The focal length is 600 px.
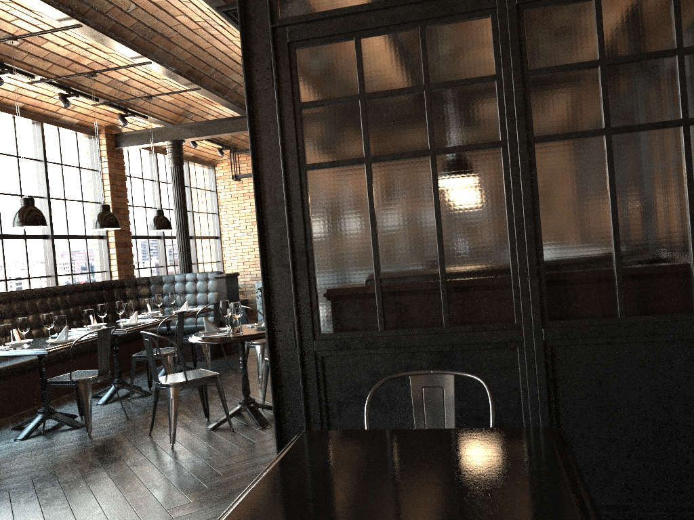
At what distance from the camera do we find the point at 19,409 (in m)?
6.02

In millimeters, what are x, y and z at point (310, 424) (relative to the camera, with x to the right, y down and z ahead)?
(-183, 816, 2971)

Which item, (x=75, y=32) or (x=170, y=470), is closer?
(x=170, y=470)

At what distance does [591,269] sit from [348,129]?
1294mm

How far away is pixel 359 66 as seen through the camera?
2867mm

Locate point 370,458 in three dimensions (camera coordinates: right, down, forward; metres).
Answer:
(0.07, 0.55, 1.68)

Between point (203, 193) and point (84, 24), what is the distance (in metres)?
7.82

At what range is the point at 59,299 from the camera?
7484 millimetres

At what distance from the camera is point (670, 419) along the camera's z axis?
2629 mm

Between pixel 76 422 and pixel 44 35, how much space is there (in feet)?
12.2

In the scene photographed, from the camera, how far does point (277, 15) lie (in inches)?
116

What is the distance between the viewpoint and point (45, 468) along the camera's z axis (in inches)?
166

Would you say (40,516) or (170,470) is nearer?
(40,516)

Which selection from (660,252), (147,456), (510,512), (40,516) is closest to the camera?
(510,512)

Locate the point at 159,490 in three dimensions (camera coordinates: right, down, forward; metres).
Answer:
(-1.12, 1.38, 3.61)

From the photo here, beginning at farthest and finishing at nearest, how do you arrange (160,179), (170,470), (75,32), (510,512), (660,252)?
(160,179)
(75,32)
(170,470)
(660,252)
(510,512)

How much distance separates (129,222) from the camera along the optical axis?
976 centimetres

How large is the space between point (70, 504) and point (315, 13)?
10.0ft

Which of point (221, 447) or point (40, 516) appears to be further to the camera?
point (221, 447)

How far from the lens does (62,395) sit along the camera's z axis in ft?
21.7

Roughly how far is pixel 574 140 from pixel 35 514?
349 cm

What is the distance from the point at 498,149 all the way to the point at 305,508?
6.28 feet

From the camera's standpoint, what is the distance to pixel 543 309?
8.91 ft
